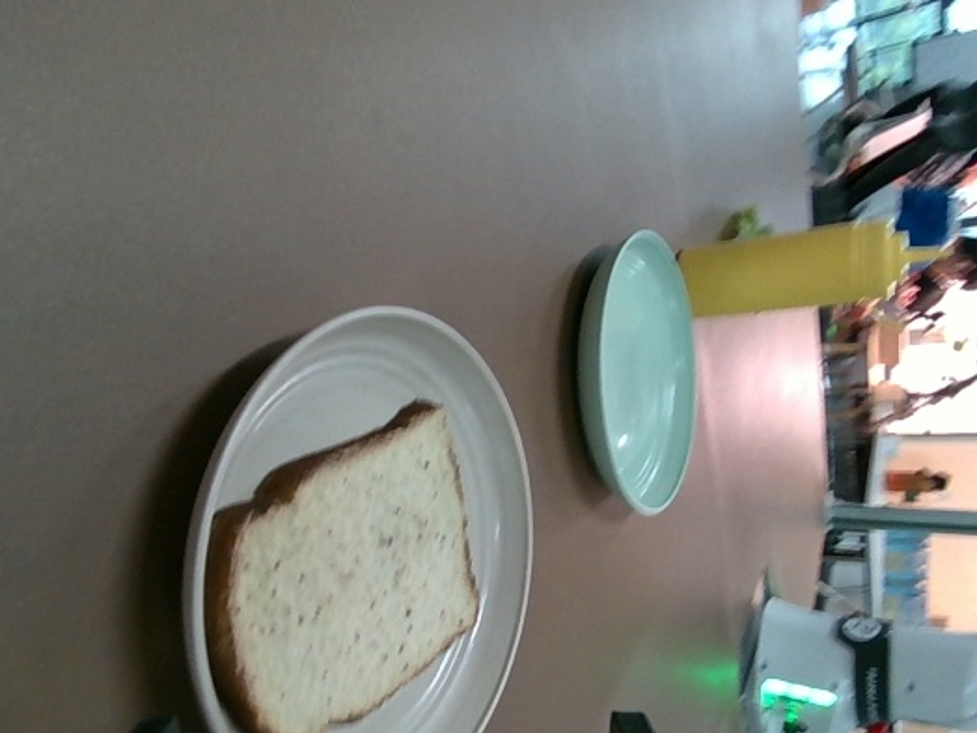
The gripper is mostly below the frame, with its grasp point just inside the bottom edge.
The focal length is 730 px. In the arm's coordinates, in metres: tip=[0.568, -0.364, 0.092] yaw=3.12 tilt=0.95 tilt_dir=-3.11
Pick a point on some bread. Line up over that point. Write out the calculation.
Bread: pixel (347, 580)
Going straight down, the gripper lands at: (181, 662)
Error right in the image ≈ 0.072 m
Error up in the image ≈ 0.011 m
Image right, in the arm's axes = (cos(yaw), sin(yaw)) = (cos(3.12), sin(3.12)) = (-1.000, 0.022)
Image up, in the arm's axes = (-sin(yaw), cos(yaw)) = (-0.022, -1.000)
Move = error right * image right + error up * image up = 0.072 * (-1.000, 0.022) + 0.011 * (-0.022, -1.000) = (-0.072, -0.009) m
Goal = tip + move = (0.568, -0.364) + (-0.072, -0.009) = (0.496, -0.373) m
Distance to move = sqrt((-0.072)^2 + (-0.009)^2) = 0.073 m
Lined up before moving (within 0.02 m)? 0.073 >= 0.02, so no
